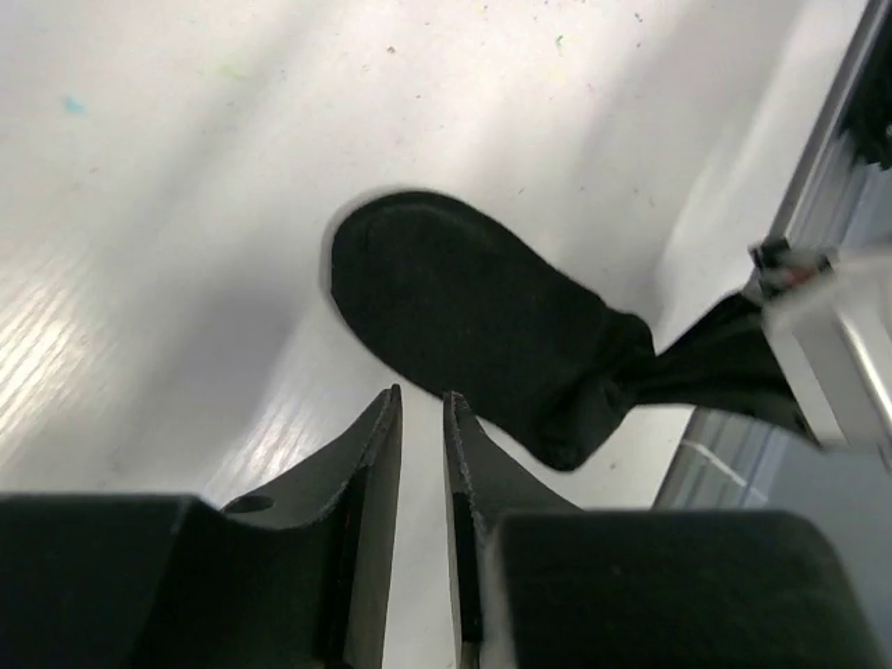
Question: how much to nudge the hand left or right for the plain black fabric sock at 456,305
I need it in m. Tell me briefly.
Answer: That's 0.011 m to the right.

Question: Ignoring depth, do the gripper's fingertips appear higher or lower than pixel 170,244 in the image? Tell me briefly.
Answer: In the image, the gripper's fingertips appear lower than pixel 170,244.

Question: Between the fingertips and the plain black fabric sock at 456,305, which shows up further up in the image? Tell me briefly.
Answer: In the image, the plain black fabric sock at 456,305 appears further up.

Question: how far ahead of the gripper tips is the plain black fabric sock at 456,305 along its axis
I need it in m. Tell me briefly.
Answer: 0.097 m along the approach axis.

